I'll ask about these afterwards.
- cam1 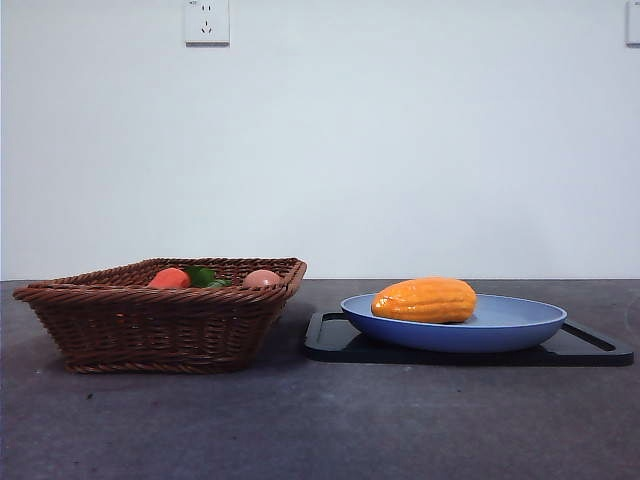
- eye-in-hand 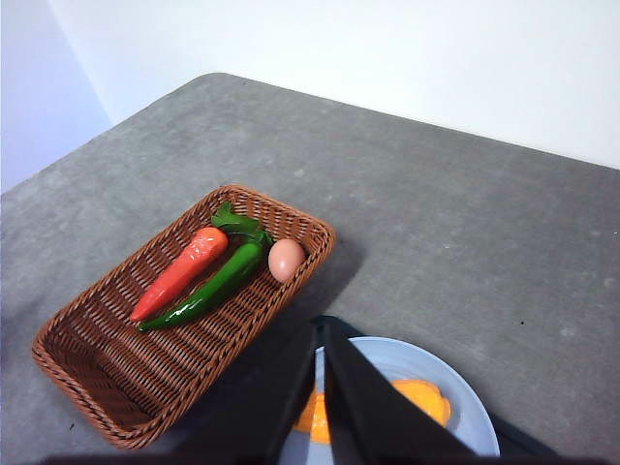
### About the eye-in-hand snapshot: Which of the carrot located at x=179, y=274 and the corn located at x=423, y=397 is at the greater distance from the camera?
The carrot.

